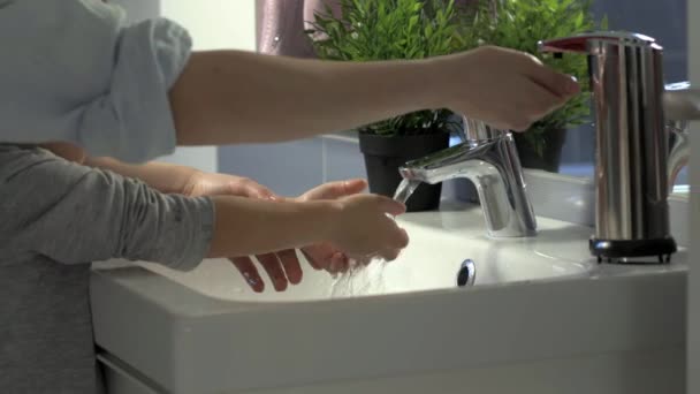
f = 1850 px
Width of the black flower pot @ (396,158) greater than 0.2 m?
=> no
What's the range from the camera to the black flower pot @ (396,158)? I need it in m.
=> approx. 2.2 m
